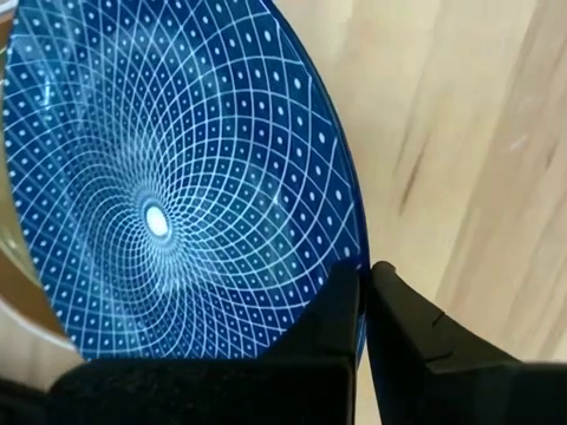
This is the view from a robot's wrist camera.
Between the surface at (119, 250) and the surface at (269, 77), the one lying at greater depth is the surface at (119, 250).
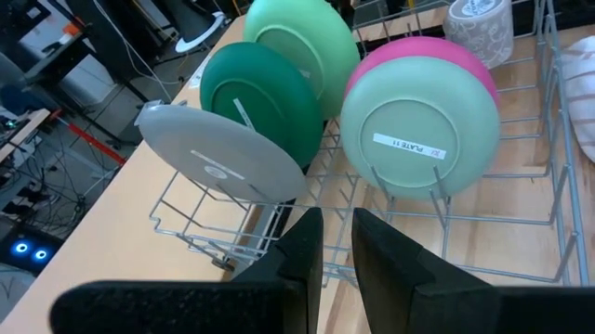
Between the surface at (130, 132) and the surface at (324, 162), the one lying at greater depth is the surface at (130, 132).
